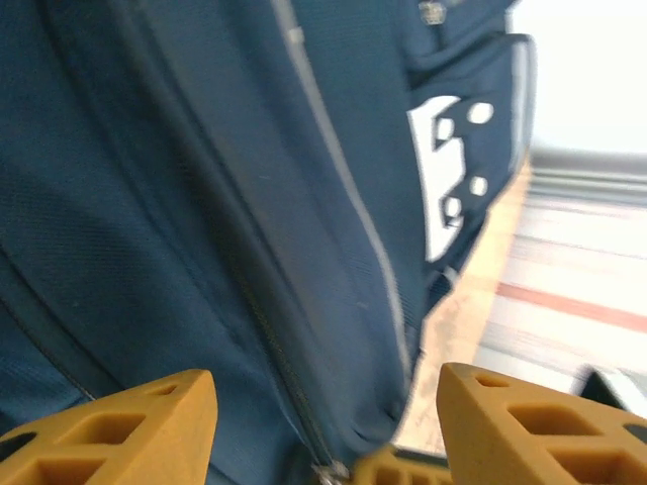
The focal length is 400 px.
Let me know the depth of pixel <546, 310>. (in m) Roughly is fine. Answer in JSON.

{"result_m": 0.74}

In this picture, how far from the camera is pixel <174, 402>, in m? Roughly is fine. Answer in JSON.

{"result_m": 0.07}

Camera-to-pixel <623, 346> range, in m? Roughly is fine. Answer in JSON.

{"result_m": 0.66}

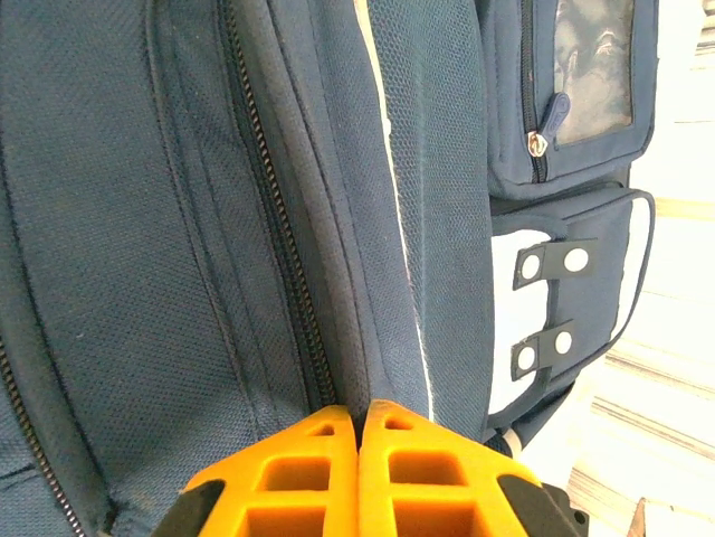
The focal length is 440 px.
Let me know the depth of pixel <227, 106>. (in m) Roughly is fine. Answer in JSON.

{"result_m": 0.09}

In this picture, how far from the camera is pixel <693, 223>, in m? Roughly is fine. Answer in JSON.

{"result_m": 0.58}

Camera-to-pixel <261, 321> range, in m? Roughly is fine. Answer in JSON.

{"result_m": 0.10}

